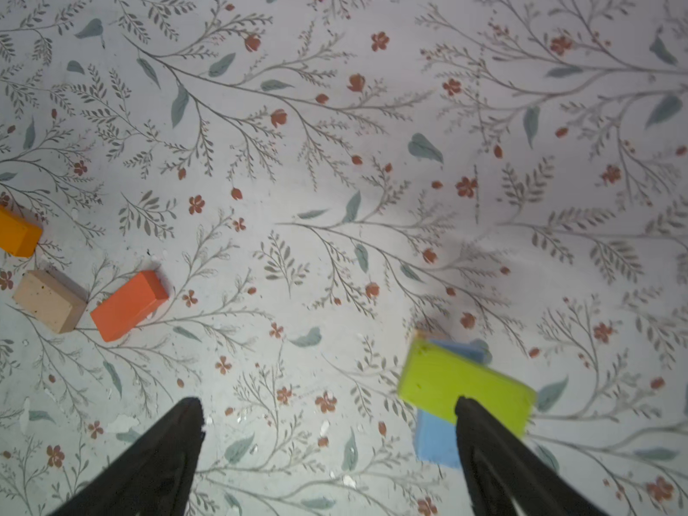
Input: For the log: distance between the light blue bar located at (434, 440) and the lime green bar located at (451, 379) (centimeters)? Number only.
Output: 3.9
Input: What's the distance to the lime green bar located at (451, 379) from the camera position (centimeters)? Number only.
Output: 14.8
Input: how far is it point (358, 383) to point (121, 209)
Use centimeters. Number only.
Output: 26.3
